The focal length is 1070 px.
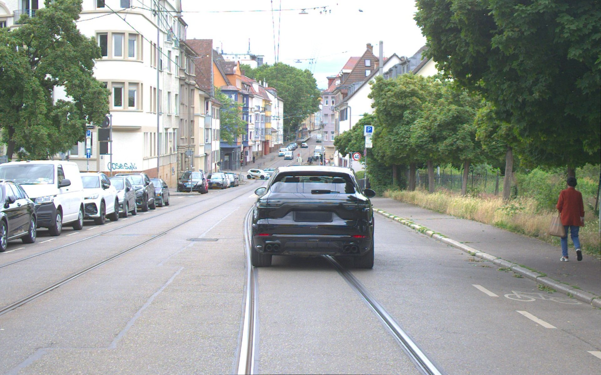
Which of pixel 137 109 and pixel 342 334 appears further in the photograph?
pixel 137 109

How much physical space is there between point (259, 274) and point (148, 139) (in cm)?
5685

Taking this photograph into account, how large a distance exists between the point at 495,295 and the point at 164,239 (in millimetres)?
11683

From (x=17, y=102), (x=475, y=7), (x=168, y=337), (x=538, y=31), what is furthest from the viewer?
(x=17, y=102)

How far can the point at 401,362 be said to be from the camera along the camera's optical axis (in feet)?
29.1

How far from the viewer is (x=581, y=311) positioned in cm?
1329

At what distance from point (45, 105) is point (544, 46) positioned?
102 feet

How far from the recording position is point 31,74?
42846mm

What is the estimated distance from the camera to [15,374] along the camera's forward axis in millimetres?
8136

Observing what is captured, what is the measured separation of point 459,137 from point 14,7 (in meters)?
43.1

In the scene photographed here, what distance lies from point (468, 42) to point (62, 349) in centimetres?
1003

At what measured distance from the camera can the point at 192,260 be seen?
754 inches

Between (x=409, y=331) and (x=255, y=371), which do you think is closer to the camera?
(x=255, y=371)

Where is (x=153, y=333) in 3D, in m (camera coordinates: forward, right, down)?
(10.25, -1.39, 1.43)

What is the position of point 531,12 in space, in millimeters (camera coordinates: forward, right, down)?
(14694, 3188, -2335)

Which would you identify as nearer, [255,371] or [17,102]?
[255,371]

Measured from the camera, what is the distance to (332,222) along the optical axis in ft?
52.2

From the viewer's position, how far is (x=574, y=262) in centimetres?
1952

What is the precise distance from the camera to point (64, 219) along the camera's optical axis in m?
26.9

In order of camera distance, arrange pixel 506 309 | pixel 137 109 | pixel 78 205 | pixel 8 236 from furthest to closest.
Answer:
pixel 137 109, pixel 78 205, pixel 8 236, pixel 506 309

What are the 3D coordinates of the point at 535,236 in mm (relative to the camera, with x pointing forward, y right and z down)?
(27489, 6061, 1347)

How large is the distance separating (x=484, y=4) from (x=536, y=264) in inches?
225

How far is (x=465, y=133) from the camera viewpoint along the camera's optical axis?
40684 mm
